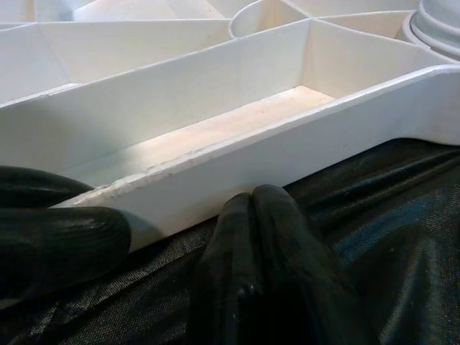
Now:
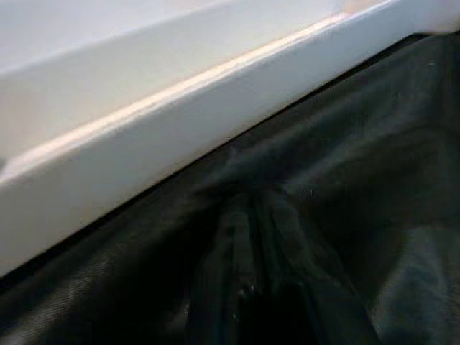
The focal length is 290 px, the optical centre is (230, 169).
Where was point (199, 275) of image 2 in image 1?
on the gripper
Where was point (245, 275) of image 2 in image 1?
on the gripper
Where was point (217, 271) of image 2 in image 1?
on the gripper
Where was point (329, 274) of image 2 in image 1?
on the gripper
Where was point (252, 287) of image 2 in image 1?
on the gripper
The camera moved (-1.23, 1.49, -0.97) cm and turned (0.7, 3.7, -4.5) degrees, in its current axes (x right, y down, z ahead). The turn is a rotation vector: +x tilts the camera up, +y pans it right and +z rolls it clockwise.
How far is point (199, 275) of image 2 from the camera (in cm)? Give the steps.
In image 1: it moves with the camera, so can't triangulate
Depth by eye ≈ 6.3 cm
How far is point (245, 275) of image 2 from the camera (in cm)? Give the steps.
In image 1: it moves with the camera, so can't triangulate
Depth by eye ≈ 5.8 cm
